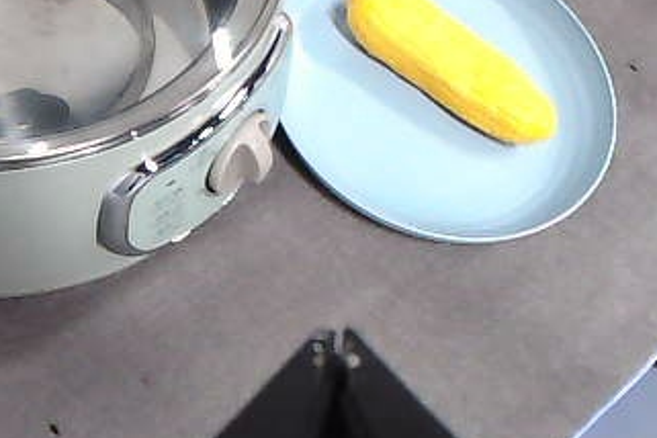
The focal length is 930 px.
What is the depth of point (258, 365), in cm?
43.8
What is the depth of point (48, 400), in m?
0.413
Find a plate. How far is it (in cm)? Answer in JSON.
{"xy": [398, 160], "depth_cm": 49.7}
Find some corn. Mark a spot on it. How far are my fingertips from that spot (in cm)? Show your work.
Where the fingertips would meet: pixel (333, 360), depth ~ 13.3 cm
Corn: pixel (398, 23), depth ~ 50.7 cm
Ahead = object depth - fingertip depth = 50.7 - 13.3 = 37.4 cm
Right of the fingertips ~ 3.5 cm
Down from the fingertips ~ -10.9 cm
Total distance = sqrt(ahead**2 + right**2 + down**2) = sqrt(37.4**2 + 3.5**2 + (-10.9)**2) = 39.1 cm
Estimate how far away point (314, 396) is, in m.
0.109
